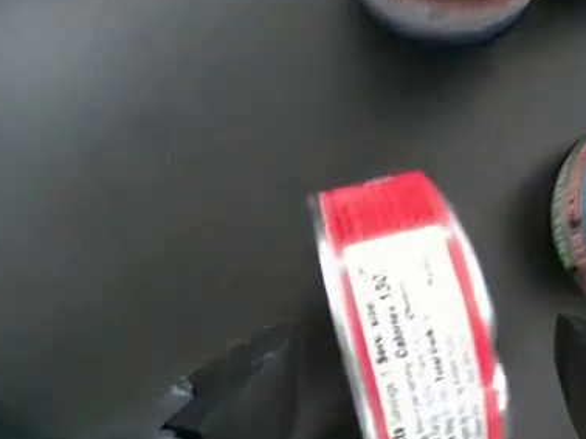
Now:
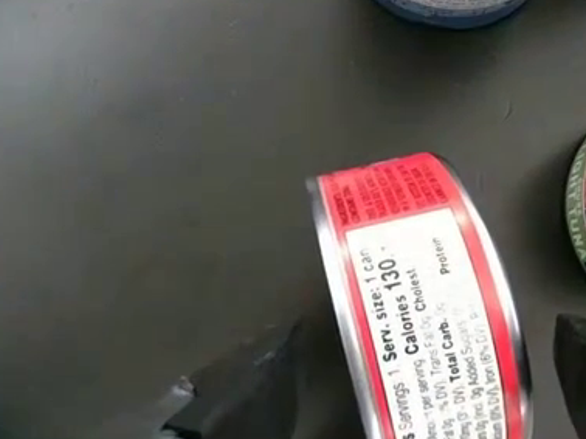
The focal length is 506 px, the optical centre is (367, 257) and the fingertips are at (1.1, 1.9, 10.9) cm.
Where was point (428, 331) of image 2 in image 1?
[416, 337]
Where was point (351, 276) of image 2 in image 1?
[347, 288]
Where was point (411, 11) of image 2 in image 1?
[406, 31]
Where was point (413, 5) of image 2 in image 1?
[407, 26]
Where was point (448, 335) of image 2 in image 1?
[434, 341]
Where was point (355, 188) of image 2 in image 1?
[353, 206]
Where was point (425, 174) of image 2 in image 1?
[415, 193]
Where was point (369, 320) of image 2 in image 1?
[364, 327]
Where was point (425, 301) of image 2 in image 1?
[414, 311]
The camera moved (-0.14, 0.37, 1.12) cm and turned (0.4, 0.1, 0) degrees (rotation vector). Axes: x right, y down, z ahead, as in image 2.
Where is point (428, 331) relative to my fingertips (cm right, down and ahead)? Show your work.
Match in image 1: (416, 337)
Lens distortion: small
Without the rotation = (416, 337) rotated by (-0.4, -0.1, 0) degrees = (415, 341)
Shift in x = 415 - 428 = -13 px
Pixels from centre = 415 - 367 = 48 px
Depth = (focal length * move right - pixels from centre * move ahead) / shift = (506 * (-0.14) - 48 * 1.12) / (-13) = (-70.84 - 53.76) / (-13) = -124.6 / (-13) = 9.6 cm
Right of the camera = (x - centre x) * depth / focal length = (428 - 367) * 9.6 / 506 = 1.2 cm
Down from the camera = (y - centre y) * depth / focal length = (331 - 257) * 9.6 / 506 = 1.4 cm
From the fingertips = (right, down, depth) - fingertips = (1.2, 1.4, 9.6) - (1.1, 1.9, 10.9) = (0.1, -0.5, -1.3) cm
Between the fingers? yes
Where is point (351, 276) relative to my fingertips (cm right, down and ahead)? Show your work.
Match in image 1: (347, 288)
Lens distortion: small
Without the rotation = (347, 288) rotated by (-0.4, -0.1, 0) degrees = (346, 292)
Shift in y = 292 - 276 = 16 px
Pixels from centre = 292 - 257 = 35 px
Depth = (focal length * move down - pixels from centre * move ahead) / shift = (506 * 0.37 - 35 * 1.12) / 16 = (187.22 - 39.2) / 16 = 148.02 / 16 = 9.3 cm
Right of the camera = (x - centre x) * depth / focal length = (351 - 367) * 9.3 / 506 = -0.3 cm
Down from the camera = (y - centre y) * depth / focal length = (276 - 257) * 9.3 / 506 = 0.3 cm
From the fingertips = (right, down, depth) - fingertips = (-0.3, 0.3, 9.3) - (1.1, 1.9, 10.9) = (-1.4, -1.6, -1.6) cm
Between the fingers? no
